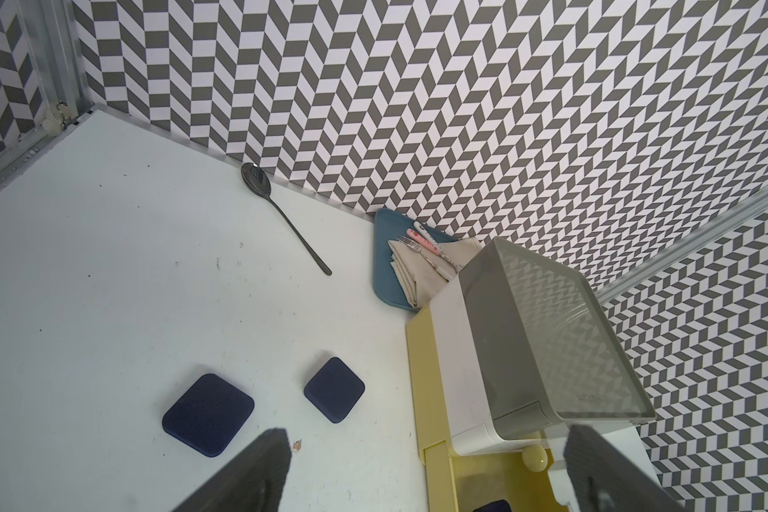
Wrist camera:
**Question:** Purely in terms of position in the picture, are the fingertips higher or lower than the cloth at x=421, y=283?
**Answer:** Lower.

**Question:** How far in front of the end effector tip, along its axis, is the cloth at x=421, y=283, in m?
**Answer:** Approx. 0.392 m.

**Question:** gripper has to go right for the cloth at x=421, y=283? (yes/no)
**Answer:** Yes.

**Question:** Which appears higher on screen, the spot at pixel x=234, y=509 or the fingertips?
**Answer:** The fingertips.

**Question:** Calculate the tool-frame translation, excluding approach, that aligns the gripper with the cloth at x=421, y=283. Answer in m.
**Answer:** Right 0.016 m / down 0.170 m.

